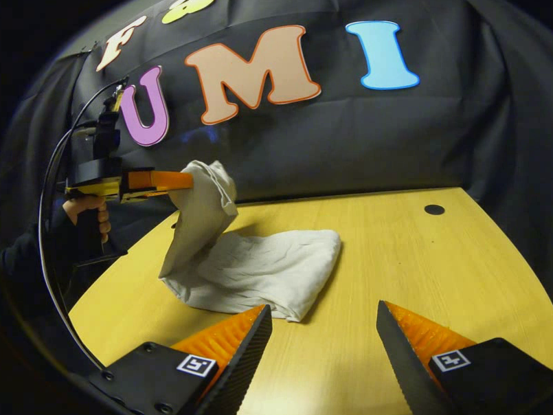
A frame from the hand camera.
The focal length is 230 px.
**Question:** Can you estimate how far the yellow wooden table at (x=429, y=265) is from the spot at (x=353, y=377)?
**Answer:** 26.2 centimeters

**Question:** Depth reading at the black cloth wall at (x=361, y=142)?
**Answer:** 56.6 centimeters

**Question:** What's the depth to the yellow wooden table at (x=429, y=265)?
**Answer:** 31.5 centimeters

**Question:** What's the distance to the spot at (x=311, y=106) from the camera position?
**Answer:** 56.0 centimeters

